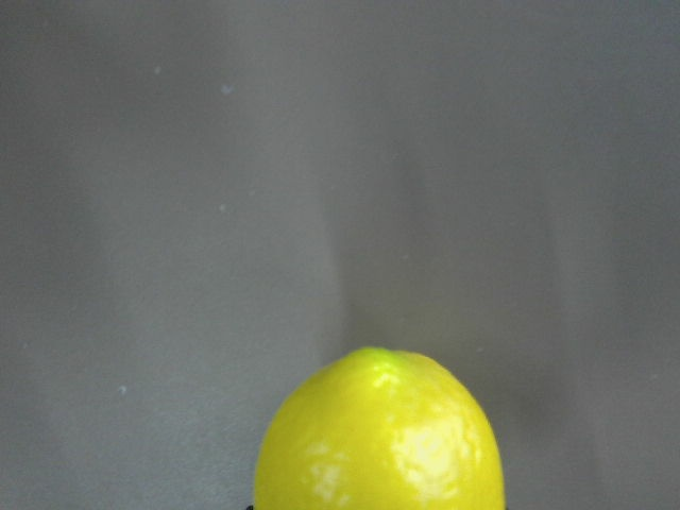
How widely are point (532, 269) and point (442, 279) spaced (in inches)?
1.11

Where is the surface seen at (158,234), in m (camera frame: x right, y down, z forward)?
(-0.062, -0.008, 0.169)

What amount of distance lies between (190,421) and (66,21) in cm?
14.2

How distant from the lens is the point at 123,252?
0.172m

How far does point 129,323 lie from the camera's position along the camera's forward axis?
0.583 feet

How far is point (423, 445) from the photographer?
117mm

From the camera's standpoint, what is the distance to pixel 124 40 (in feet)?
0.511

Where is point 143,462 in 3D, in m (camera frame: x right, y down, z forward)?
(-0.076, 0.079, 0.190)

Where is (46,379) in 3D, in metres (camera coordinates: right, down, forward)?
(-0.112, 0.046, 0.187)

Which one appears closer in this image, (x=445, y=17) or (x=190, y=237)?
(x=445, y=17)

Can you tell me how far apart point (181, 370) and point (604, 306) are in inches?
5.71

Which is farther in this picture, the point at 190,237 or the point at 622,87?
the point at 190,237

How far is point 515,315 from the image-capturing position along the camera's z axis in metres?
0.160

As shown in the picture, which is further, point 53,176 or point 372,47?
point 53,176

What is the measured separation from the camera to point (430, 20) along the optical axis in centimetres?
14.4

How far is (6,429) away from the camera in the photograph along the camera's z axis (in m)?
0.194

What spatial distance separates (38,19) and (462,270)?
0.158 metres

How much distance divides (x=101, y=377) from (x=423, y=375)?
0.123 metres

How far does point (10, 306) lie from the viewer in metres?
0.182

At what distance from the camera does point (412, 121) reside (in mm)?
151

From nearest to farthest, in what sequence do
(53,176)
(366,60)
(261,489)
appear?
(261,489)
(366,60)
(53,176)

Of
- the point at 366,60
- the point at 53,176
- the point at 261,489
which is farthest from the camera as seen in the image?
the point at 53,176

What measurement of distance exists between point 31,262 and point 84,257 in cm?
2.1
